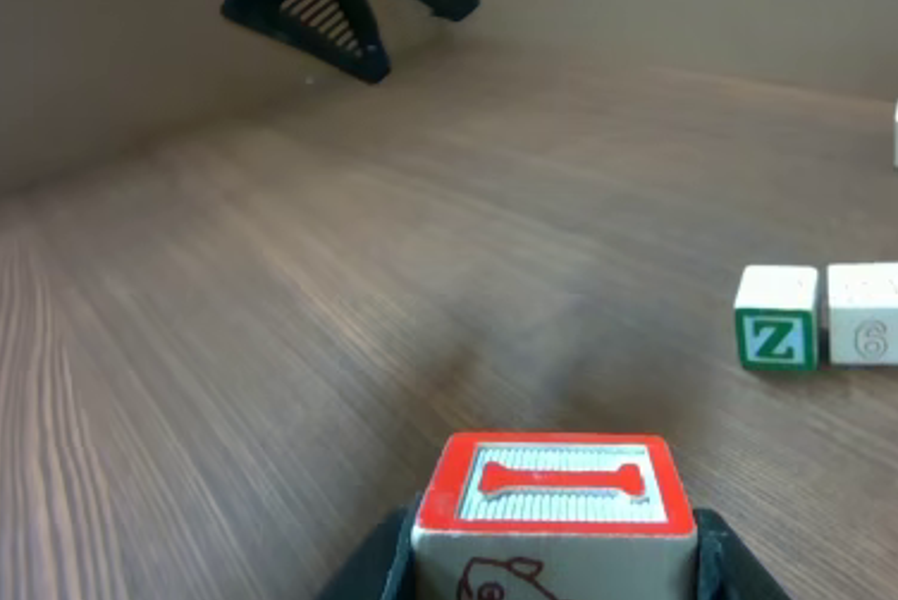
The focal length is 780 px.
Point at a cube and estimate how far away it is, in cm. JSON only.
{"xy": [555, 519], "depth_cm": 8.3}
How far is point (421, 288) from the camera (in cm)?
42.5
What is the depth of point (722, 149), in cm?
50.4
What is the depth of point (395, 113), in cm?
71.4
